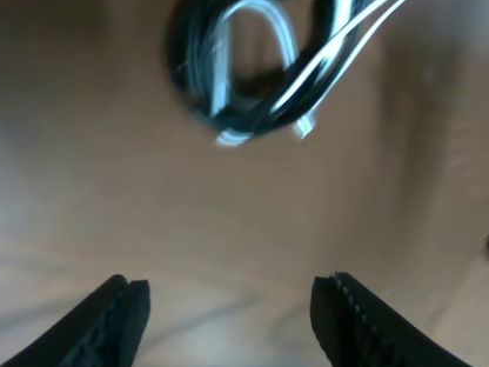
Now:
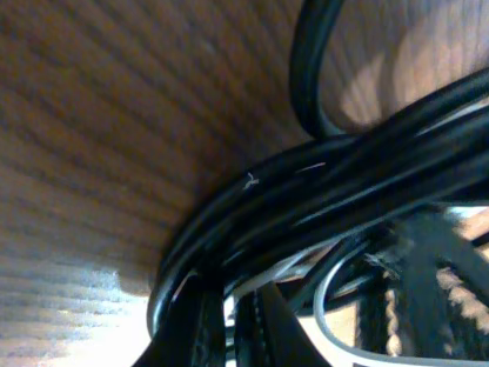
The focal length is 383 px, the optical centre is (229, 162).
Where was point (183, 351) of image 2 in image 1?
on the gripper
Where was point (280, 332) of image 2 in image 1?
on the gripper
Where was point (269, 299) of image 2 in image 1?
on the gripper
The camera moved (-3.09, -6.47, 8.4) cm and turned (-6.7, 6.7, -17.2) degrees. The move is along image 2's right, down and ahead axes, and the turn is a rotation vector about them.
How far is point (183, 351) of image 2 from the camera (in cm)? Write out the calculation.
Same point in image 1: it moves with the camera, so can't triangulate
Estimated depth ≈ 5.7 cm
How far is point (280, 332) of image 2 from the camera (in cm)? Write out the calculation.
Same point in image 1: it moves with the camera, so can't triangulate
Estimated depth ≈ 6.2 cm
